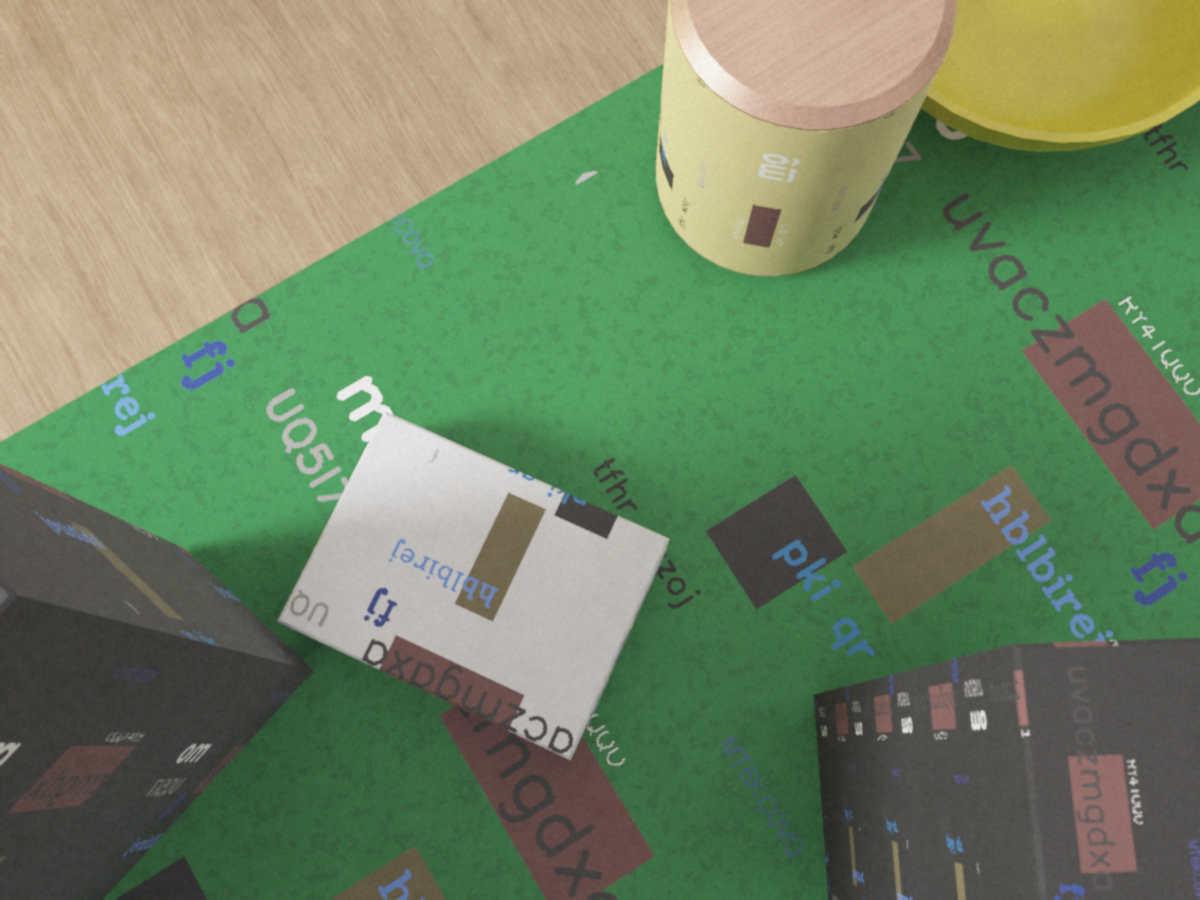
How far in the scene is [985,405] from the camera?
0.408 meters

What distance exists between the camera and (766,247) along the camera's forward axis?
391 mm

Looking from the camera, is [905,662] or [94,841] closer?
[94,841]

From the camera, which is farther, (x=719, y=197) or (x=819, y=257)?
(x=819, y=257)

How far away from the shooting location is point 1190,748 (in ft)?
0.624

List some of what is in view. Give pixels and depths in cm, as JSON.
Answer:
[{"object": "box", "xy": [476, 584], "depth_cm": 36.9}]

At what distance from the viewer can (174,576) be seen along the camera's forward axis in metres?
0.333

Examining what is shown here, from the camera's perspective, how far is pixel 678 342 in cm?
41.4

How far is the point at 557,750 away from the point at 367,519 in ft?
0.289

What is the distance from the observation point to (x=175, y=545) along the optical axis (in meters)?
0.388

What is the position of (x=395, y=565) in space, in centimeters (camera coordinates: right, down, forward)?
(-6.0, 3.4, 37.0)

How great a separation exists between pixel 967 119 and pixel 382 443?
20.4cm

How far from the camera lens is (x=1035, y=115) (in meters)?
0.426

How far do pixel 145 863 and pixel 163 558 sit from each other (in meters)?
0.102

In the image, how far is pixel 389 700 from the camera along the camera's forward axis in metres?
0.388

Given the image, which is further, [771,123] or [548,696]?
[548,696]

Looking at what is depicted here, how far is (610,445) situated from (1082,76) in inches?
8.16

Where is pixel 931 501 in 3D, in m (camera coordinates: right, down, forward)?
(0.106, 0.016, 0.401)
